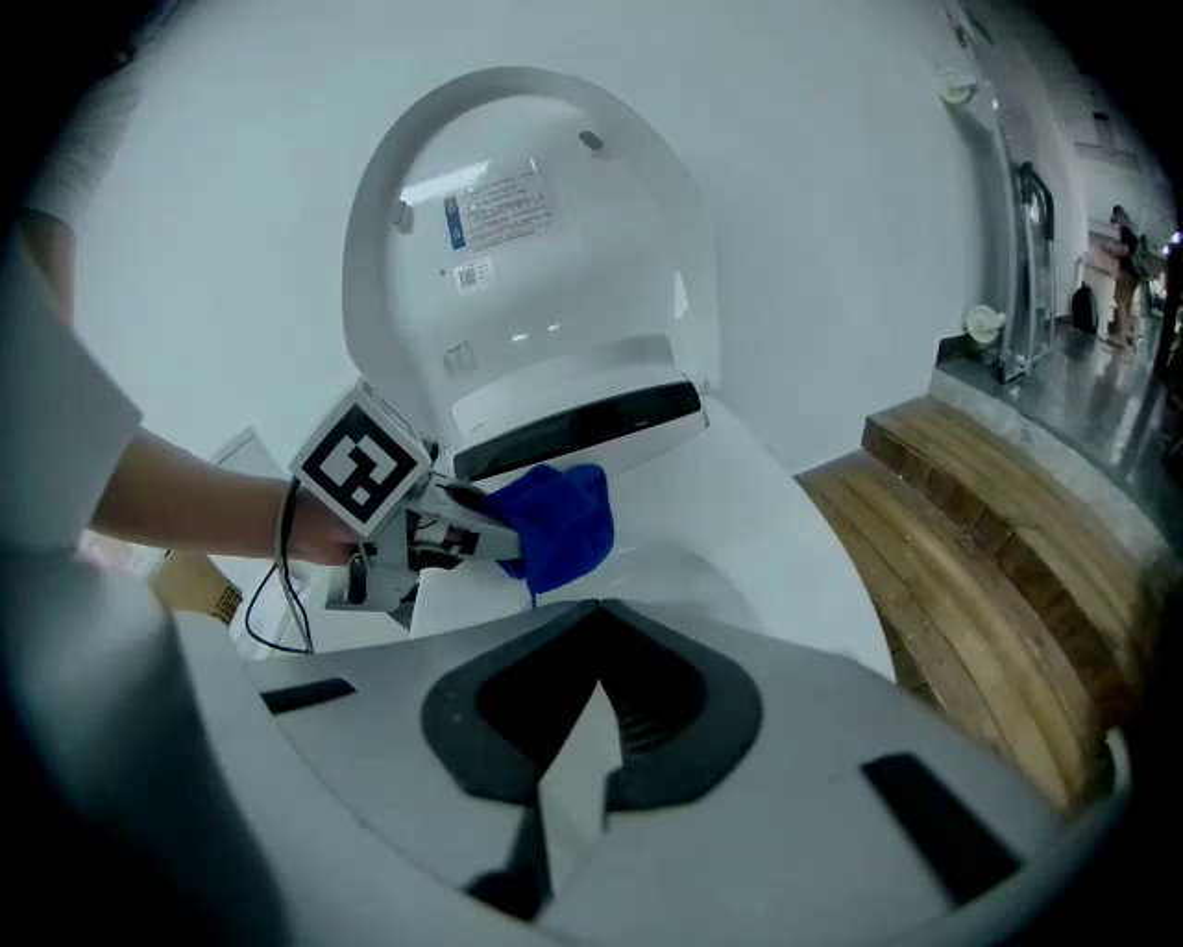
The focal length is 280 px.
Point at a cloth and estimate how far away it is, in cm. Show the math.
Location: (553, 524)
Edges: (528, 472), (581, 576)
Size in pixels = √((581 − 528)² + (576 − 472)²) = 117 px
True size ≈ 11.0 cm
Depth = focal length × true size / size in pixels = 280 × 11.0 / 117 = 26.3 cm
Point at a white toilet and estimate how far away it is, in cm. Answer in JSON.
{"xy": [775, 520], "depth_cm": 21.0}
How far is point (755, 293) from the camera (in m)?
0.424
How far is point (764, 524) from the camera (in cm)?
21.3
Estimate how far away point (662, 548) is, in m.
0.269
